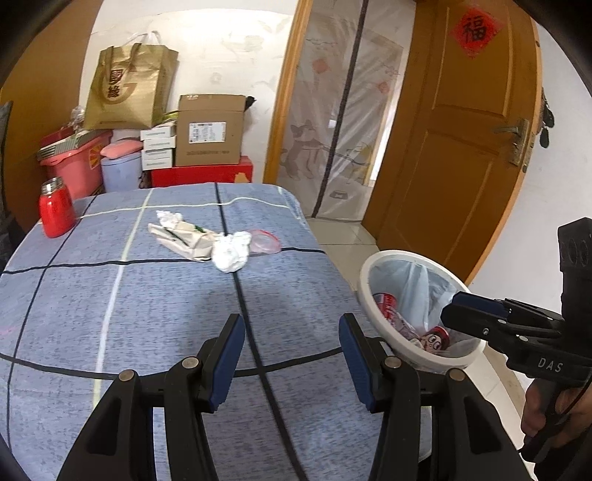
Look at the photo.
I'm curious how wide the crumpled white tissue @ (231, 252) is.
Around 4.5 cm

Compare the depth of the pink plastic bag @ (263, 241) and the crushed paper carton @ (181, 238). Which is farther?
The pink plastic bag

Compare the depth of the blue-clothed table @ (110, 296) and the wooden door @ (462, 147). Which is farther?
The wooden door

